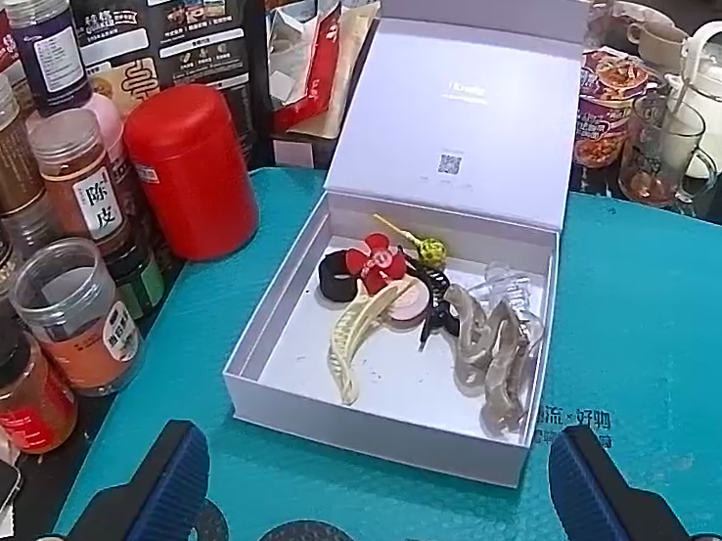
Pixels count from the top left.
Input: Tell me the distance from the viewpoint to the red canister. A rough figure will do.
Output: 0.49 m
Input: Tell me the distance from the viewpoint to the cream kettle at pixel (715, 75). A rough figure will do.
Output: 0.58 m
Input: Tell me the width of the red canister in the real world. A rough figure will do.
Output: 0.10 m
